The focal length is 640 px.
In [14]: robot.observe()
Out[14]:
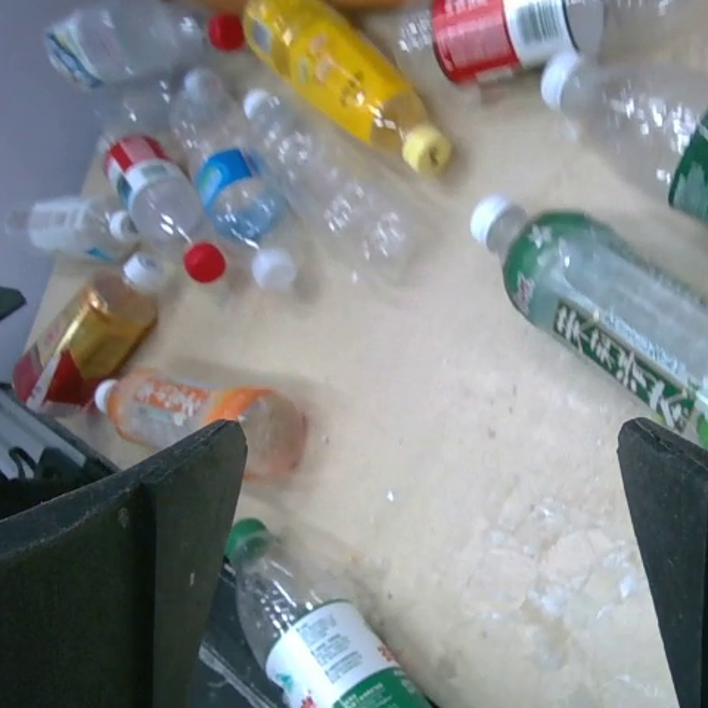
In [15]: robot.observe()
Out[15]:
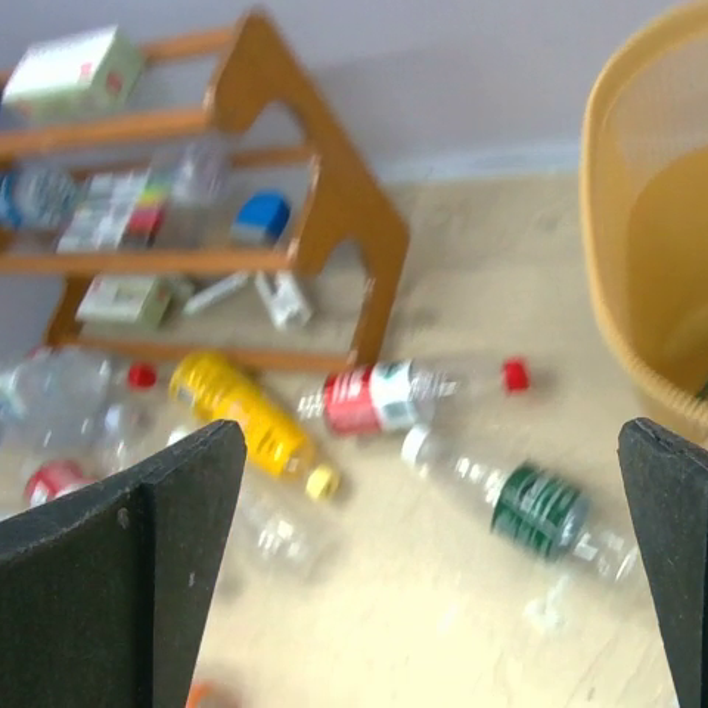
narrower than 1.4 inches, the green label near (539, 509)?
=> no
